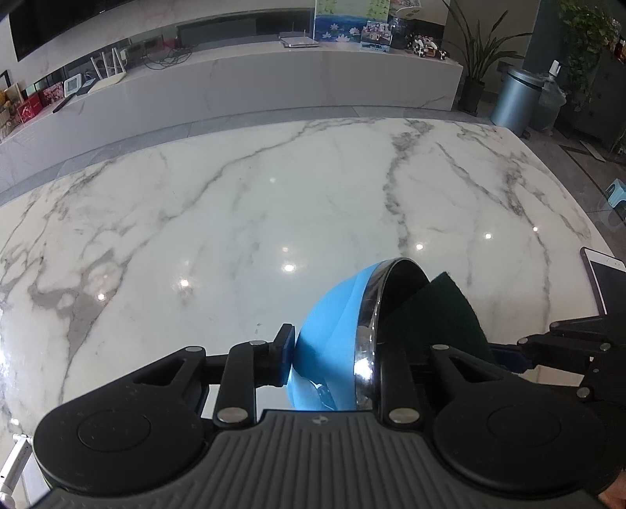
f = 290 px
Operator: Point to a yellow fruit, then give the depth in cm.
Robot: Not in view.
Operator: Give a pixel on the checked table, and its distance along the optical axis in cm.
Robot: Not in view.
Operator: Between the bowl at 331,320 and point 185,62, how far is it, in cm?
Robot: 139.6 cm.
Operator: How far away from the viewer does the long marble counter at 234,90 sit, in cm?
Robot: 113.5 cm.
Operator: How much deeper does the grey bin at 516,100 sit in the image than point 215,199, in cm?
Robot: 90.3 cm.
